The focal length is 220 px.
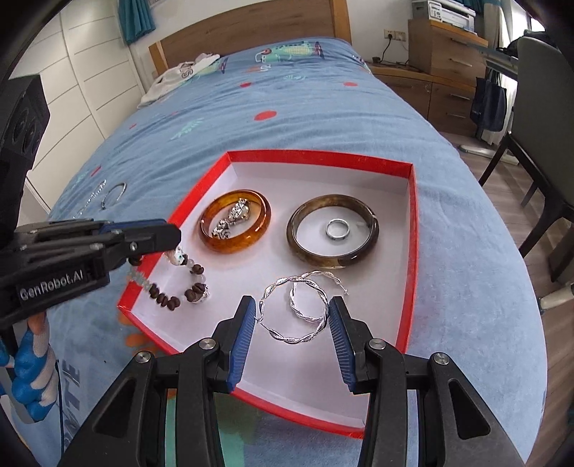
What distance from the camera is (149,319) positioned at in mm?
164

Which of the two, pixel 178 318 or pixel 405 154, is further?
pixel 405 154

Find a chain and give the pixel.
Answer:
(90,199)

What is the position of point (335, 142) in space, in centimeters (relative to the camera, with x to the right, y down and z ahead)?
(5.7, -13.5, 26.6)

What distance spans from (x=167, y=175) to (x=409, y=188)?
33.4 cm

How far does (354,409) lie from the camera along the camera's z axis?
10.6cm

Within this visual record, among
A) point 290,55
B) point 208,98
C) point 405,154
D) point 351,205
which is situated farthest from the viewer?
point 290,55

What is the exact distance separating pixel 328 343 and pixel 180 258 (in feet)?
0.393

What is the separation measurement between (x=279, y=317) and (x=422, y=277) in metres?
0.112

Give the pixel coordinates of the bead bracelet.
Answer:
(172, 283)

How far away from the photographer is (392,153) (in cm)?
24.0

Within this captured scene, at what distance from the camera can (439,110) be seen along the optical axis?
3.456 feet

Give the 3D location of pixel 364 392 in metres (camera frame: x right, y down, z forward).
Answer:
(0.026, 0.054, 0.064)

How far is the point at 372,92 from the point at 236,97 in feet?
1.201

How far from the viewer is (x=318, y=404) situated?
0.113m

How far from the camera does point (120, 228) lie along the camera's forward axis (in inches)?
4.03

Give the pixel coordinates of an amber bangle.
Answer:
(235, 223)

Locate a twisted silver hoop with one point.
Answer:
[292, 310]

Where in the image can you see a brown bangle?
(333, 235)

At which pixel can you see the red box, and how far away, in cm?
(323, 160), 20.3 cm

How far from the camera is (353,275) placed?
0.160m

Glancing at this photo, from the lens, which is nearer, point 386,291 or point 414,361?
point 414,361

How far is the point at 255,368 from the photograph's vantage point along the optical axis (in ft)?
0.439
